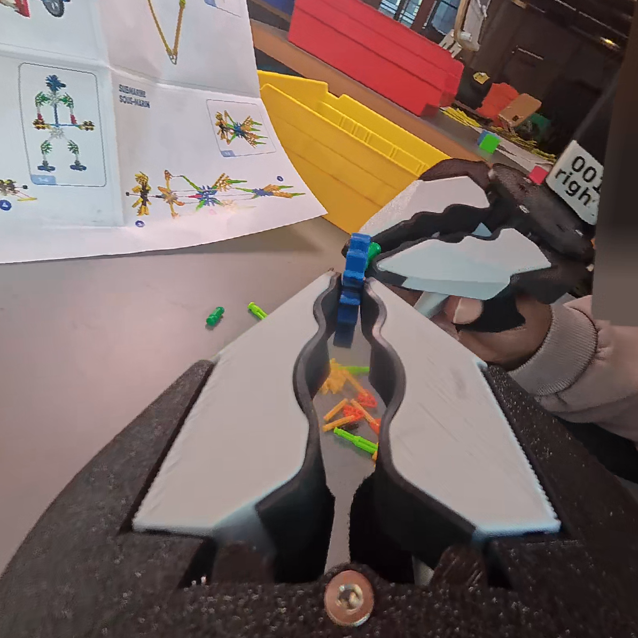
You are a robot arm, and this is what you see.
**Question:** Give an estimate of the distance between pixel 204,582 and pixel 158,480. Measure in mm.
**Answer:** That's roughly 18 mm.

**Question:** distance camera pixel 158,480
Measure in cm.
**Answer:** Maybe 7.3 cm.

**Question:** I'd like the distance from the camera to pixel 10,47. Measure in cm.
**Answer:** It's 27.1 cm away.

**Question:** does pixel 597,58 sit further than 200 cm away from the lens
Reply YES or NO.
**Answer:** YES

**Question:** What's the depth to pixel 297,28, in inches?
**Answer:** 29.1 in or so.

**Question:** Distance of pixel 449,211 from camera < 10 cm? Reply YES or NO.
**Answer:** NO

